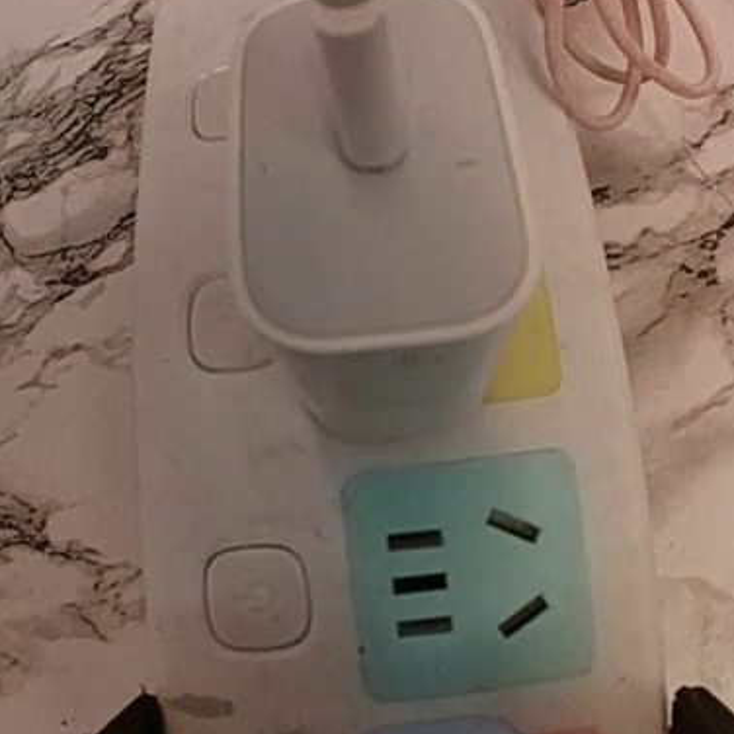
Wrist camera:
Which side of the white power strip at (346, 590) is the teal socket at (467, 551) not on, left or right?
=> Left
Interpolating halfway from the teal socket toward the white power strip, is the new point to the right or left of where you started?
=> Left
